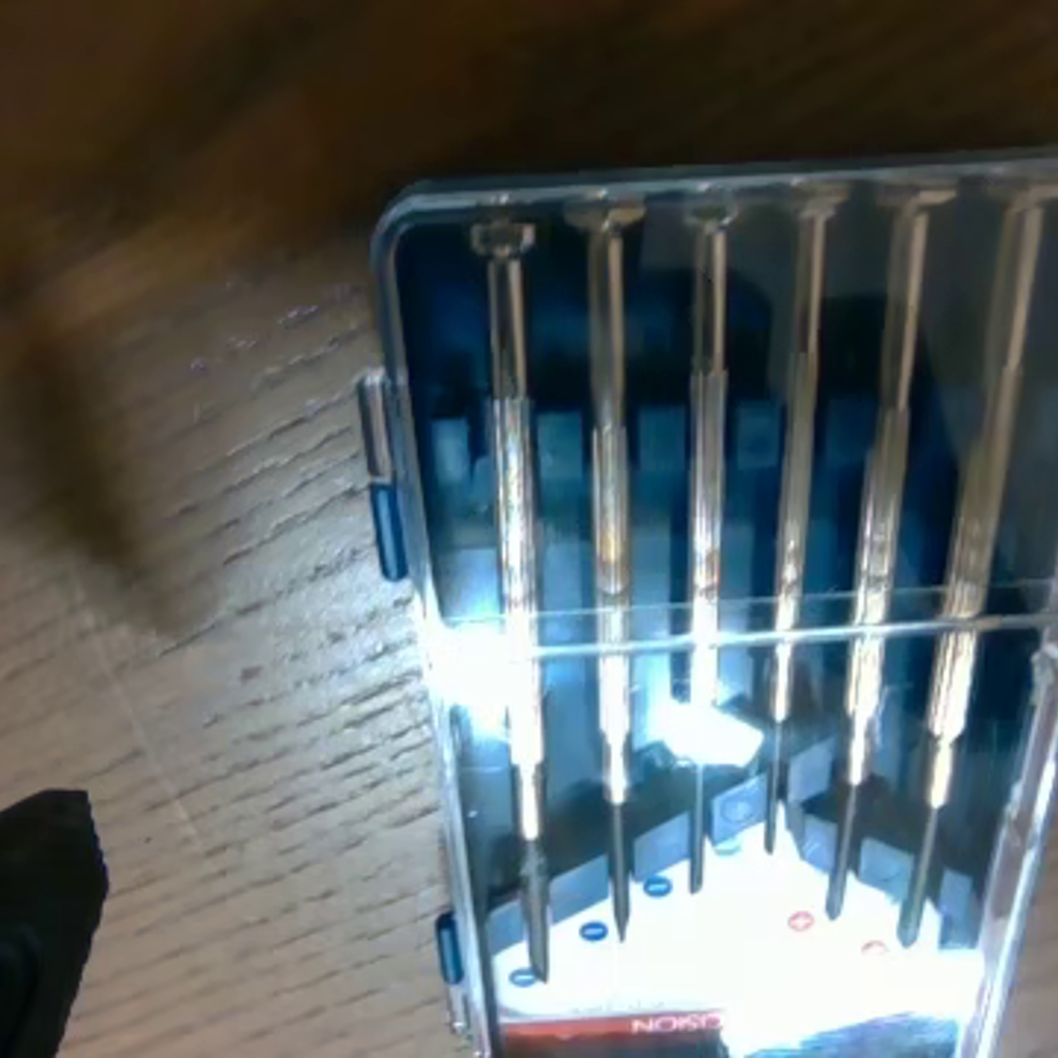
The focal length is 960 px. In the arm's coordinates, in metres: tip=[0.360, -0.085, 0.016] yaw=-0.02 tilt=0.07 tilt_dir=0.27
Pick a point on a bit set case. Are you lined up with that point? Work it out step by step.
Bit set case: pixel (753, 395)
Spot straight below the gripper: (534, 730)
Gap right in the picture ≈ 0.023 m
Gap up in the picture ≈ 0.042 m
Picture right, in the arm's axes = (cos(yaw), sin(yaw)) = (cos(-0.02), sin(-0.02)) = (1.000, -0.020)
Picture up, in the arm's axes = (-sin(yaw), cos(yaw)) = (0.020, 1.000)
Move = gap right * picture right + gap up * picture up = 0.023 * (1.000, -0.020) + 0.042 * (0.020, 1.000) = (0.024, 0.042) m
Goal = tip + move = (0.360, -0.085) + (0.024, 0.042) = (0.384, -0.043) m
Distance to move = sqrt(0.024^2 + 0.042^2) = 0.048 m
Lined up (within 0.02 m)? 0.048 >= 0.02, so no
